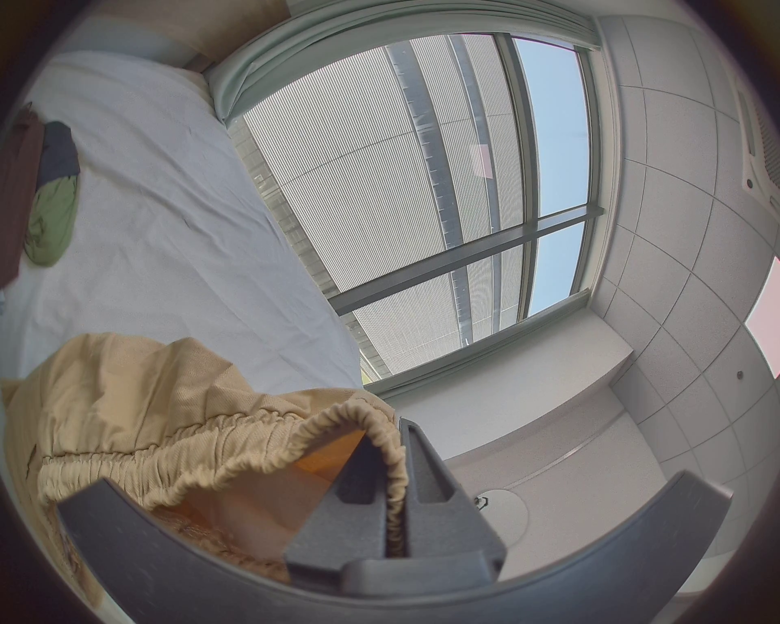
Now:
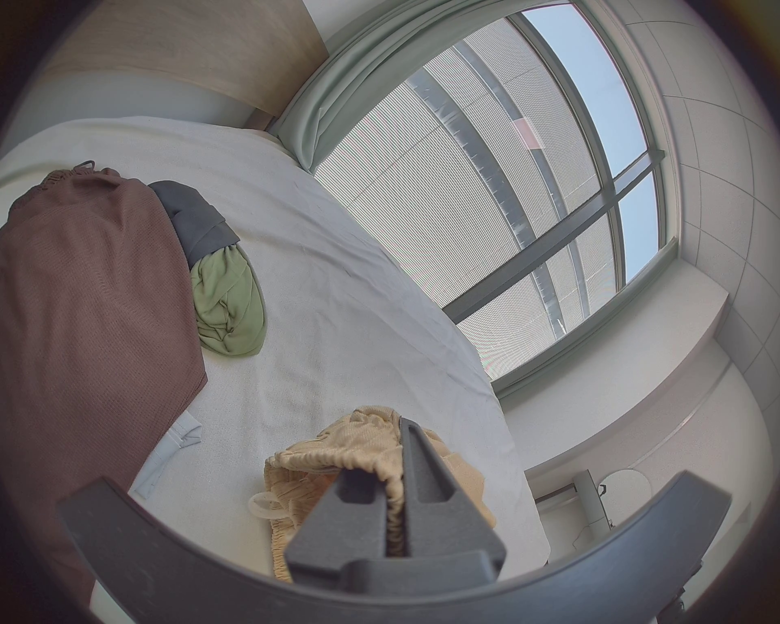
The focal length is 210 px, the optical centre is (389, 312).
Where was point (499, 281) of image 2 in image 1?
[392, 282]
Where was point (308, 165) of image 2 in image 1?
[223, 115]
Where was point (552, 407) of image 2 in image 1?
[430, 417]
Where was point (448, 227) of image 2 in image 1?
[349, 214]
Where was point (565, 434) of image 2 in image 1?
[439, 446]
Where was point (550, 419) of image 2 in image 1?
[426, 429]
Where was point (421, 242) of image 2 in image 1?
[319, 222]
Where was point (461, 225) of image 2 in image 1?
[364, 215]
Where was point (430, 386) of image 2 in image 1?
[237, 359]
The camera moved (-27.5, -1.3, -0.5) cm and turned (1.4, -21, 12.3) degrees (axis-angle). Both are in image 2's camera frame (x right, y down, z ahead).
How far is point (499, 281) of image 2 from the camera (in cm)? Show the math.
Match in image 1: (392, 282)
Lens distortion: too large to triangulate
Depth by eye ≈ 135.0 cm
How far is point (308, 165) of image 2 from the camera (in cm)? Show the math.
Match in image 1: (223, 115)
Lens distortion: too large to triangulate
Depth by eye ≈ 83.7 cm
